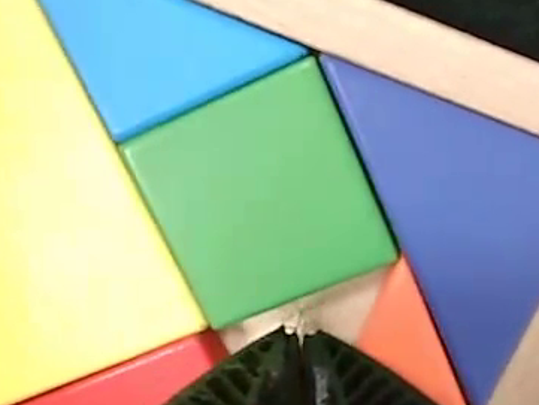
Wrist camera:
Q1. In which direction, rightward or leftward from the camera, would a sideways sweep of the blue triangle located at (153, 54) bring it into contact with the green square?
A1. Rightward.

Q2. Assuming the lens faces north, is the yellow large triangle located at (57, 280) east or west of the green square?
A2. West.

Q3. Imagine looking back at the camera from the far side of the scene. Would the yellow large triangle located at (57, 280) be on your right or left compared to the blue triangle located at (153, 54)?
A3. Right.

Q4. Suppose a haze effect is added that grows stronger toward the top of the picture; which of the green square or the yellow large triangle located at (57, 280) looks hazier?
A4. The green square.

